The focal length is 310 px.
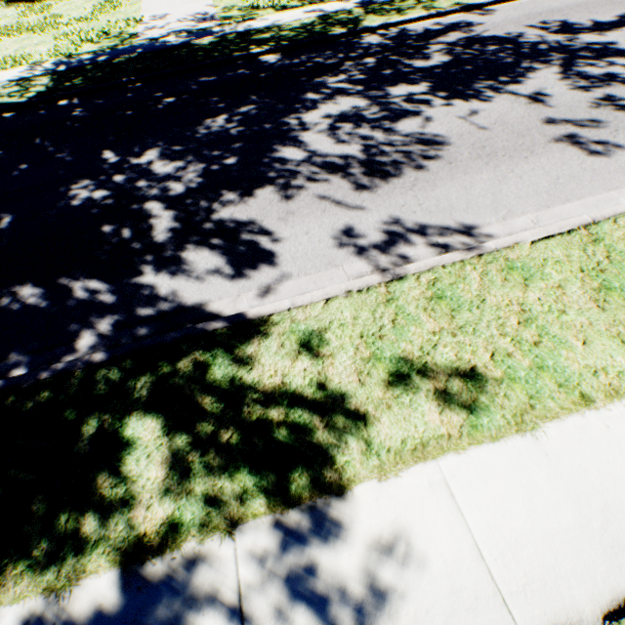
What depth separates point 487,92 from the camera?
6395 millimetres

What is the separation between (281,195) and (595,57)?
781 cm

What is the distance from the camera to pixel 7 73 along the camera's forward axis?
32.5 feet

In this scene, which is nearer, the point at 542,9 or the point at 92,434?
the point at 92,434

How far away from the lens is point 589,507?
2375mm

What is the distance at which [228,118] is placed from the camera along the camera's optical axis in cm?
685

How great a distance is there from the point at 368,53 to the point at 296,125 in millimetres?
3975

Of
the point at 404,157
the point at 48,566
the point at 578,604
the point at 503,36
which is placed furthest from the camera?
the point at 503,36

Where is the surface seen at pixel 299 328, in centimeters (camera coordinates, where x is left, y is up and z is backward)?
(15, -18, -351)

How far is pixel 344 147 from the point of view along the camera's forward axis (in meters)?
5.73

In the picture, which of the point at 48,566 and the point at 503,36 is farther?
the point at 503,36

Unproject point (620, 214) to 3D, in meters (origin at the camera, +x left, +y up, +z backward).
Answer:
(-3.96, 1.26, -4.02)

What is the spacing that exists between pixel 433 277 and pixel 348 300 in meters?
1.06

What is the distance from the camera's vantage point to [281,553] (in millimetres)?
2396

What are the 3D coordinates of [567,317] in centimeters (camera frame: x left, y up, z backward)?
(-267, -6, -327)

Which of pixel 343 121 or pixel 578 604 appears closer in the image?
pixel 578 604

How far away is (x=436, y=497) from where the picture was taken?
2502 mm

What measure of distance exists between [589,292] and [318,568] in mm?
3821

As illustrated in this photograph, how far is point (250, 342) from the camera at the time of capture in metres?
3.47

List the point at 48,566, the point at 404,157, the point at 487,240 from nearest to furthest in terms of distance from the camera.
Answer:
the point at 48,566 < the point at 487,240 < the point at 404,157

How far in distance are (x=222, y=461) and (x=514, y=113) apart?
745 centimetres

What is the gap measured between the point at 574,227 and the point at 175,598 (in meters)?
5.65

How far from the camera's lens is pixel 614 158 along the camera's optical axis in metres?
4.84
